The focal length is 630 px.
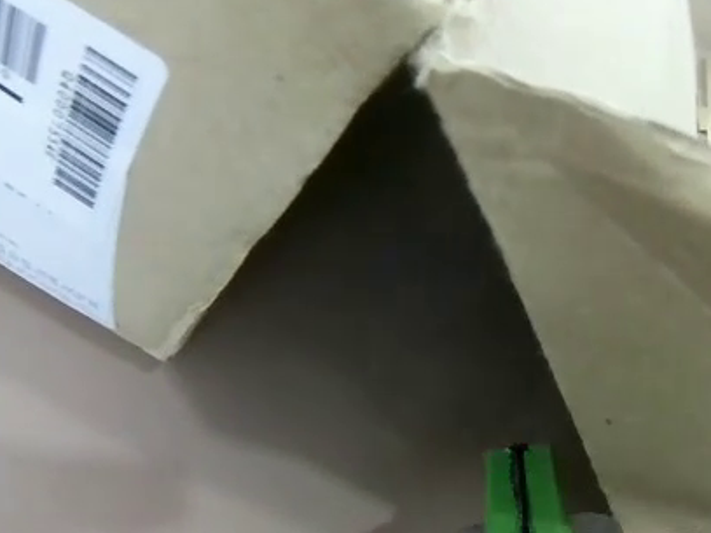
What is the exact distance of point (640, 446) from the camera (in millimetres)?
99

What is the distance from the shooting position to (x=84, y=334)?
5.54 inches

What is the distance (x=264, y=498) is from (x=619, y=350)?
96 mm

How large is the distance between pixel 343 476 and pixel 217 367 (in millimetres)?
42

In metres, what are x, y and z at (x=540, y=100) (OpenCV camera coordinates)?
(0.020, -0.019, 0.066)

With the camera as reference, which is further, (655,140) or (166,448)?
(166,448)

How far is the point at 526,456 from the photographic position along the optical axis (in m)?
0.13

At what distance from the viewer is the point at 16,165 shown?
0.09 m

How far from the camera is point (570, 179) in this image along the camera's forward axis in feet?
0.23

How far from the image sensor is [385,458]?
163 mm

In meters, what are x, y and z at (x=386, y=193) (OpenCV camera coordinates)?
(0.010, -0.023, 0.196)

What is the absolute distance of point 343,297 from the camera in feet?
0.58

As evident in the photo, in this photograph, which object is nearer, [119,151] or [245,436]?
[119,151]

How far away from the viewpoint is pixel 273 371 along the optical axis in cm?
15.9

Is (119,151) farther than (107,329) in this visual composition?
No

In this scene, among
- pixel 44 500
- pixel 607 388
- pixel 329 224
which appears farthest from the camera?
pixel 329 224

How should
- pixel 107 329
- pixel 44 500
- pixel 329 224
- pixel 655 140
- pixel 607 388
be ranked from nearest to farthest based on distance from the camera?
1. pixel 655 140
2. pixel 607 388
3. pixel 44 500
4. pixel 107 329
5. pixel 329 224

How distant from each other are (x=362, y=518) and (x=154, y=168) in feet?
0.35

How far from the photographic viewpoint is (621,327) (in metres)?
0.08

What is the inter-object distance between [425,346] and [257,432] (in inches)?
2.24

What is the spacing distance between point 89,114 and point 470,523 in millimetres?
145

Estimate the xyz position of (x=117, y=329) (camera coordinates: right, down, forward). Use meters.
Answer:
(-0.053, 0.013, 0.134)

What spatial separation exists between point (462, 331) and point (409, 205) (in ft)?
0.14
